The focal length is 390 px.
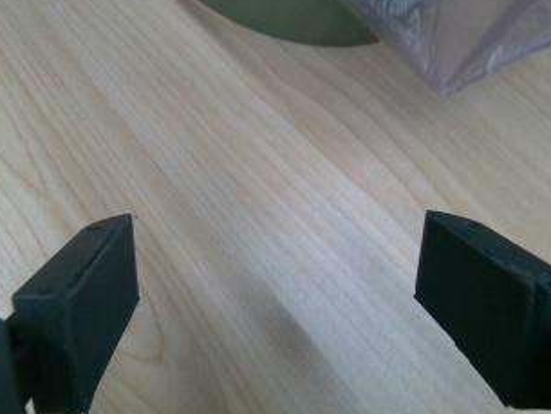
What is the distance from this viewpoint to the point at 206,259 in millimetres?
133

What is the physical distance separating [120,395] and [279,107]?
0.401ft

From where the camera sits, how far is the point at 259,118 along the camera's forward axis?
0.535 feet

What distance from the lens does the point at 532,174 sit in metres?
0.192

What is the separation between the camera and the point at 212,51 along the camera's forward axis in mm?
171

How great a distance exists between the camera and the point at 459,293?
0.085 metres

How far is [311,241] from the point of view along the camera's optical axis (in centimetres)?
14.7

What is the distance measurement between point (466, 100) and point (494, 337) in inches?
6.20

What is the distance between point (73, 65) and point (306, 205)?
10.7cm

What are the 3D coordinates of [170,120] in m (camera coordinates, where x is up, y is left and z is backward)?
(0.034, 0.041, -0.151)

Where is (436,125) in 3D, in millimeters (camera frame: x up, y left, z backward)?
(38, -74, -189)

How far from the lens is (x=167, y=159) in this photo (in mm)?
144

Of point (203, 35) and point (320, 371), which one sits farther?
point (203, 35)

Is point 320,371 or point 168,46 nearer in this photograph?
point 320,371

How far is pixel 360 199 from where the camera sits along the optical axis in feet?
0.526

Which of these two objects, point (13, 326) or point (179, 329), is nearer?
point (13, 326)

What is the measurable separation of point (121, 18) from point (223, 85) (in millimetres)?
54

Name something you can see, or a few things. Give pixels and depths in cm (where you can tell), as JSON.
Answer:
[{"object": "bin", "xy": [275, 11], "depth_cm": 17.4}, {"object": "bag", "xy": [476, 31]}]
